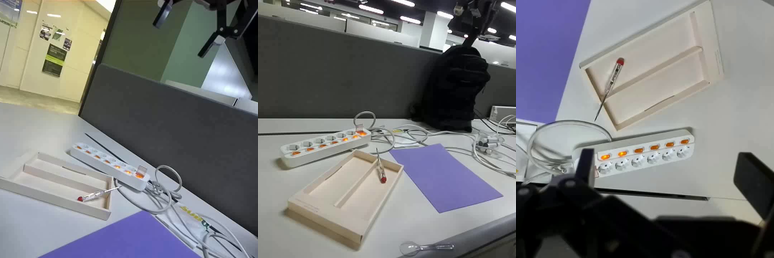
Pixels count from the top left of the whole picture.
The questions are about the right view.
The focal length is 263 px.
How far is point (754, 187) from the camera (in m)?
0.139
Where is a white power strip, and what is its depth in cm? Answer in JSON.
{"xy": [645, 152], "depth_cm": 66.3}
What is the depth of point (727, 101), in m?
0.690
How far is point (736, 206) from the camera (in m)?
0.976
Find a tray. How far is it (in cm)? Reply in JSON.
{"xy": [713, 39], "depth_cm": 55.8}
